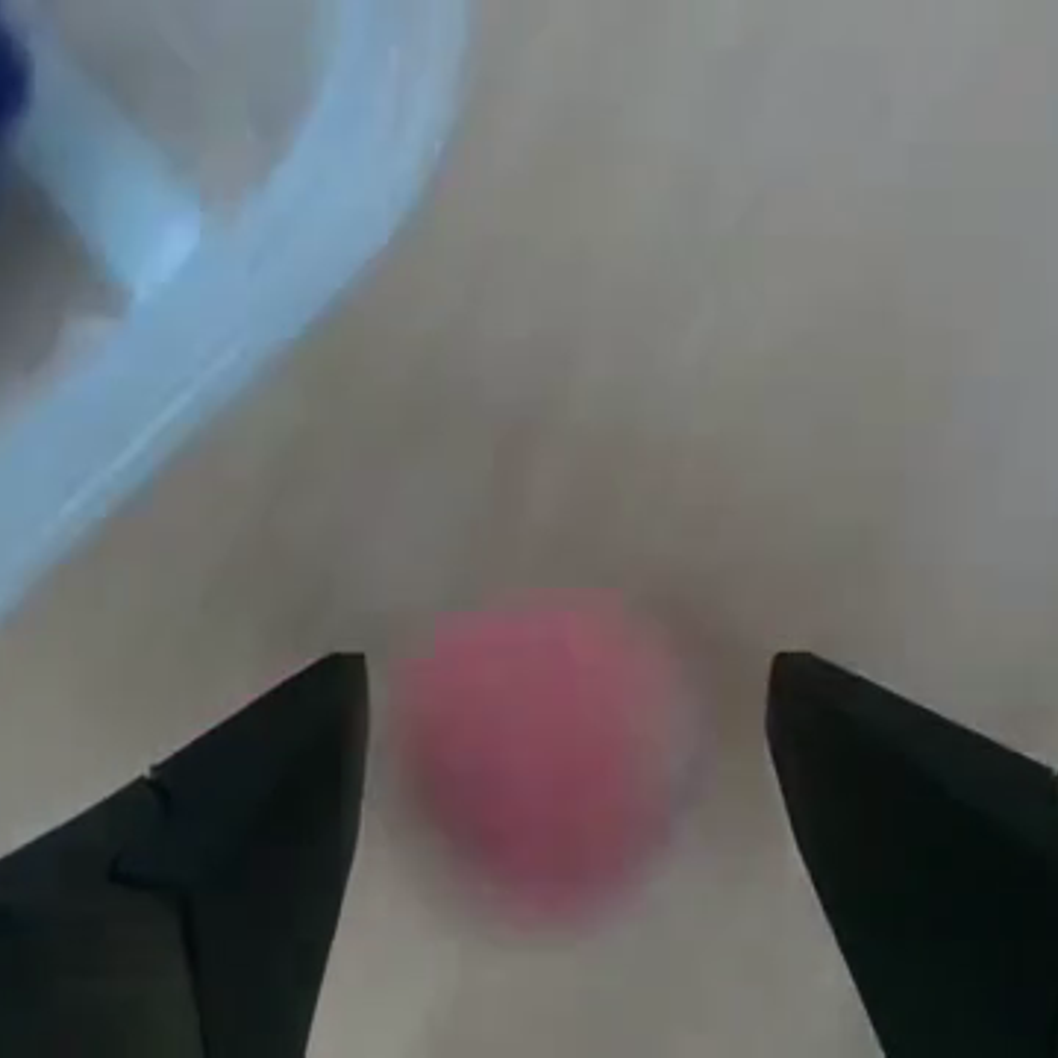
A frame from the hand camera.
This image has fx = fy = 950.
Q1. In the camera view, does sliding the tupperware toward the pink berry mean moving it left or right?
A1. right

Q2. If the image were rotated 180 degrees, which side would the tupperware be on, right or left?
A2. right

